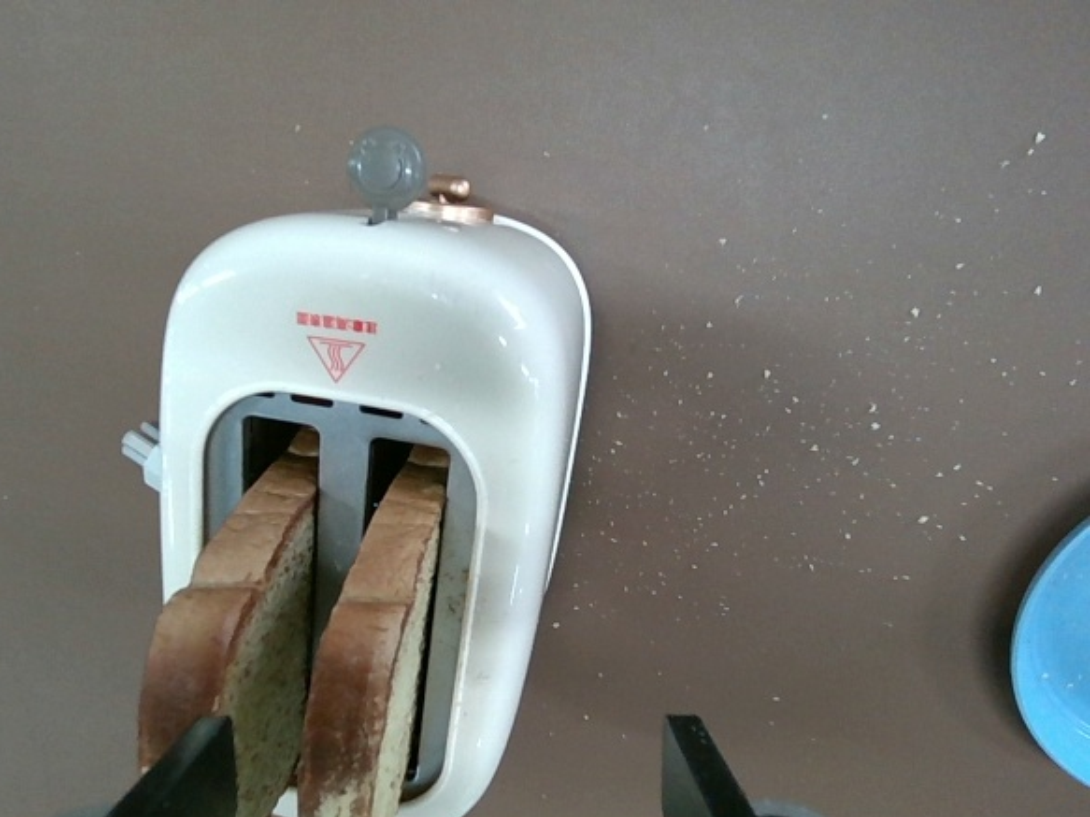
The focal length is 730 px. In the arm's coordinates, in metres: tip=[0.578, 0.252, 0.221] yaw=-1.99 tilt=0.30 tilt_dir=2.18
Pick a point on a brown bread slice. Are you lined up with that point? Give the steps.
Brown bread slice: at (361, 711)
Spot straight below the gripper: (498, 586)
Offset right in the picture ≈ -0.021 m
Offset up in the picture ≈ 0.003 m
Picture right, in the arm's axes = (cos(yaw), sin(yaw)) = (cos(-1.99), sin(-1.99)) = (-0.407, -0.913)
Picture up, in the arm's axes = (-sin(yaw), cos(yaw)) = (0.913, -0.407)
Move = offset right · picture right + offset up · picture up = -0.021 · (-0.407, -0.913) + 0.003 · (0.913, -0.407) = (0.011, 0.018) m
Target = tip + move = (0.578, 0.252) + (0.011, 0.018) = (0.589, 0.270) m
Distance to move = √(0.011² + 0.018²) = 0.021 m
Lined up (within 0.02 m)? 0.021 ≥ 0.02, so no
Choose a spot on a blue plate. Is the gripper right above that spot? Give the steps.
Blue plate: at (1049, 645)
Spot straight below the gripper: (498, 586)
Offset right in the picture ≈ 0.254 m
Offset up in the picture ≈ -0.101 m
Picture right, in the arm's axes = (cos(yaw), sin(yaw)) = (cos(-1.99), sin(-1.99)) = (-0.407, -0.913)
Picture up, in the arm's axes = (-sin(yaw), cos(yaw)) = (0.913, -0.407)
Move = offset right · picture right + offset up · picture up = 0.254 · (-0.407, -0.913) + (-0.101) · (0.913, -0.407) = (-0.196, -0.191) m
Target = tip + move = (0.578, 0.252) + (-0.196, -0.191) = (0.382, 0.061) m
Distance to move = √((-0.196)² + (-0.191)²) = 0.274 m
Lined up (within 0.02 m)? 0.274 ≥ 0.02, so no
